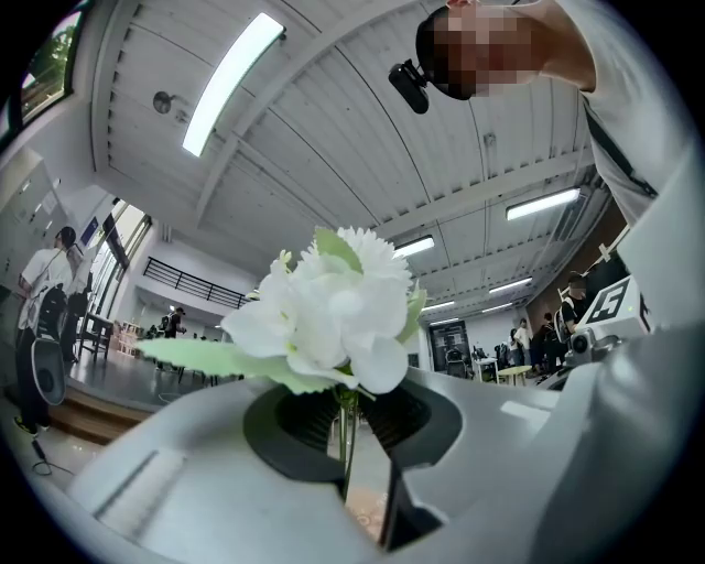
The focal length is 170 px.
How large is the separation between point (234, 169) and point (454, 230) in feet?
10.19

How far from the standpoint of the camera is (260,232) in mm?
2378

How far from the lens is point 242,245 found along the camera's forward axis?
254.4cm

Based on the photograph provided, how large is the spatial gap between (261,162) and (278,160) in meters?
0.18

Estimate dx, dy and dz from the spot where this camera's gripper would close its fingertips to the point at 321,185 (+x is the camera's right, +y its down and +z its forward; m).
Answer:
(-0.336, -1.127, 1.617)

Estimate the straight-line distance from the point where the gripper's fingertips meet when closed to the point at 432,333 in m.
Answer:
7.70

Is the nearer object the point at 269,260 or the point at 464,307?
the point at 269,260

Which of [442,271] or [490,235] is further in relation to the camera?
[442,271]

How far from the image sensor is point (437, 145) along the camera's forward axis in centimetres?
126.6

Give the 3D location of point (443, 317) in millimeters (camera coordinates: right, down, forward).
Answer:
(3492, 1418, 5675)

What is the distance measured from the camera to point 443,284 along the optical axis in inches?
158.69

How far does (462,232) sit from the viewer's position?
7.737 feet

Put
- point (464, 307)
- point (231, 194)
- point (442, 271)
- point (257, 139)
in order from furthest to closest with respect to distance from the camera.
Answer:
point (464, 307) → point (442, 271) → point (231, 194) → point (257, 139)

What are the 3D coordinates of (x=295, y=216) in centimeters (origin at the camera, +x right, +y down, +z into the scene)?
(-74.1, -87.1, 213.5)

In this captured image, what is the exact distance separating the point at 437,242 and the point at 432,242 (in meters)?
0.72

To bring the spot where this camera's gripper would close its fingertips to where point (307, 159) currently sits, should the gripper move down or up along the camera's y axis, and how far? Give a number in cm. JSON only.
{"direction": "up", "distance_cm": 127.7}

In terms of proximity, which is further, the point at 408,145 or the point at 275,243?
the point at 275,243

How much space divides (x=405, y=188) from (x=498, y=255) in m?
2.71

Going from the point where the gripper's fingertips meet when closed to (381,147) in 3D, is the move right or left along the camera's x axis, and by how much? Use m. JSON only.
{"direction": "right", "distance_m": 0.296}

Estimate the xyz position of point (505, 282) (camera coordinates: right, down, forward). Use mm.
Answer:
(4686, 77, 3962)

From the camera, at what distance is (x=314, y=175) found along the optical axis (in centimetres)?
161.2

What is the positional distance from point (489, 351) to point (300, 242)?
748.2cm

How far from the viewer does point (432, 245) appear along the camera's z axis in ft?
6.74

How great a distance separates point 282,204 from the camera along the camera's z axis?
1.94 metres

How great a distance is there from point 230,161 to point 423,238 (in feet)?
7.99

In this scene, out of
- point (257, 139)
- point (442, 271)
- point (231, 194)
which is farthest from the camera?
point (442, 271)

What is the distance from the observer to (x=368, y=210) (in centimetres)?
206.5
